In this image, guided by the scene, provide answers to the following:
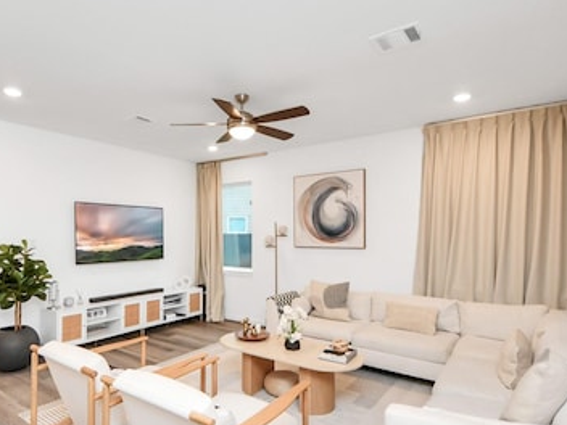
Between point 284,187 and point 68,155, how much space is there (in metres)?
2.95

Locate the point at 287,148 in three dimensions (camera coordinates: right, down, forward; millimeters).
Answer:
(-11, -891, 5469)

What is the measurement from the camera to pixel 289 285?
17.9ft

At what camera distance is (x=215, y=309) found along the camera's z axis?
19.2 feet

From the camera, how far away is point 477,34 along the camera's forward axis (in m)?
2.57

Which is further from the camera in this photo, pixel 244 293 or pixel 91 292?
pixel 244 293

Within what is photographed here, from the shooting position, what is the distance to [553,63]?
3079 millimetres

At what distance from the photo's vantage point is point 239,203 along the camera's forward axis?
605 cm

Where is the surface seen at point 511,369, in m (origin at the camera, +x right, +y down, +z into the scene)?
(1.54, 1.10, 2.73)

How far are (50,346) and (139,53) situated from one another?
202cm

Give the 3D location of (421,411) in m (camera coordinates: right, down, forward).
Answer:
(0.59, 0.90, 1.70)

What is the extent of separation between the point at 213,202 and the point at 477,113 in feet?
12.4

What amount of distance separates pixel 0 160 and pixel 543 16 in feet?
16.0

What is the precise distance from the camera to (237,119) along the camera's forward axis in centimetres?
292

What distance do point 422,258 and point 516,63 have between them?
214 centimetres

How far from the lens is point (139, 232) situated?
17.3ft

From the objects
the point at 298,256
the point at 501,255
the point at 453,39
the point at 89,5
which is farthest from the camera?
the point at 298,256

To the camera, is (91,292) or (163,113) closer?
(163,113)

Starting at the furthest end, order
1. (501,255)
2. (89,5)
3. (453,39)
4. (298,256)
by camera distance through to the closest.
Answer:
(298,256) > (501,255) > (453,39) > (89,5)

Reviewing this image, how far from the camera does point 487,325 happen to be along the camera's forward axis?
378 cm

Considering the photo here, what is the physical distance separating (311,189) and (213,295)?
2.36m

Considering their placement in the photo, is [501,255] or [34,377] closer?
[34,377]

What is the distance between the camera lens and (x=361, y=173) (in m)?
4.92
